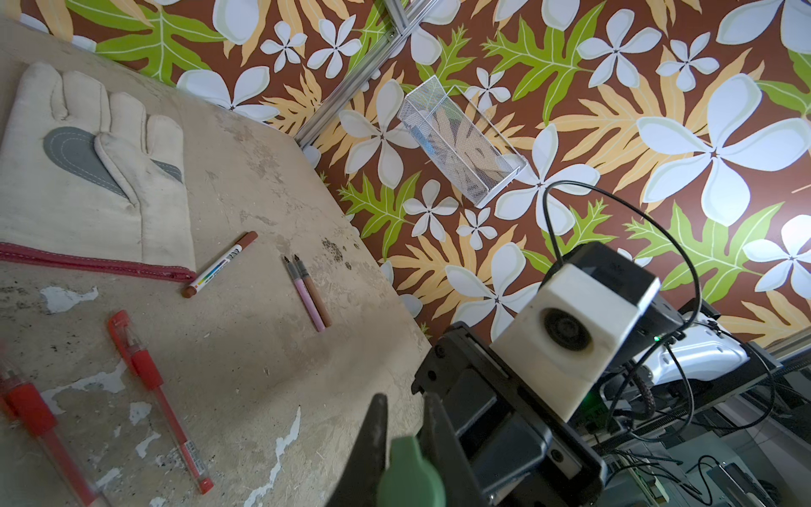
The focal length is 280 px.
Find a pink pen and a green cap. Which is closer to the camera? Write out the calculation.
Pink pen: at (291, 266), depth ≈ 43.2 cm
Green cap: at (409, 486), depth ≈ 6.0 cm
Depths: 6.0 < 43.2
Closer: green cap
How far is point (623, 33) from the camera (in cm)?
58.4
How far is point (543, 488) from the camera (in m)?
0.143
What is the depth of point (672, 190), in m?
0.580
